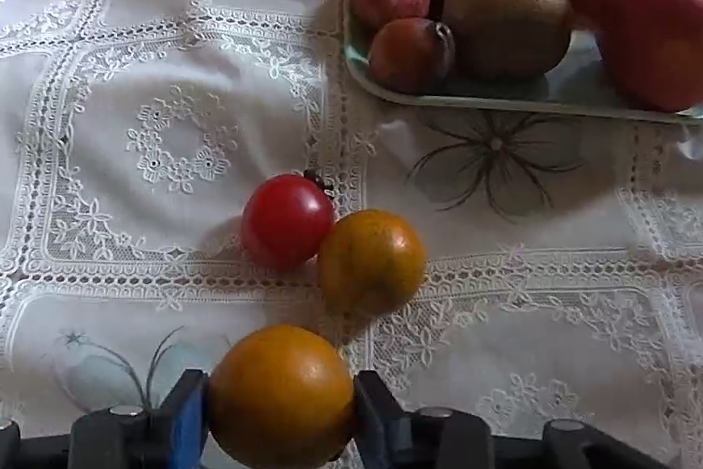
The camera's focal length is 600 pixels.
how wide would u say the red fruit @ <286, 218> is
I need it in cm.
It measures about 3.1 centimeters.
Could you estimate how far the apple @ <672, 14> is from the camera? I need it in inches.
Looks like 7.5 inches.
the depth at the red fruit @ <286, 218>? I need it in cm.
Maybe 22.0 centimeters.
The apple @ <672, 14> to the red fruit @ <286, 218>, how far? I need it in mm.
Around 176 millimeters, point to point.
